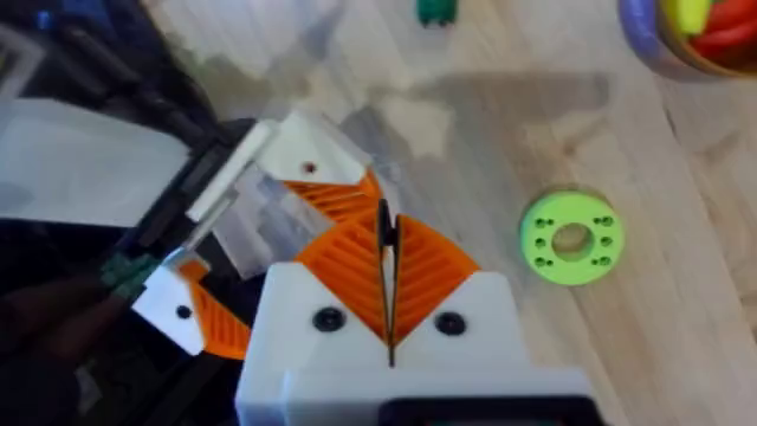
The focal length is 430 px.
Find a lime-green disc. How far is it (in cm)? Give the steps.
Position in the image: (565, 211)
Opposite edges: (522, 238), (623, 238)
Span in pixels = 623 - 522 = 101 px
Real span ≈ 8.8 cm
Distance = focal length × real span / span in pixels = 430 × 8.8 / 101 = 37.5 cm
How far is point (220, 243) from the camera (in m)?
0.470
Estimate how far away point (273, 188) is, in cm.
44.6
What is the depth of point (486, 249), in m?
0.429
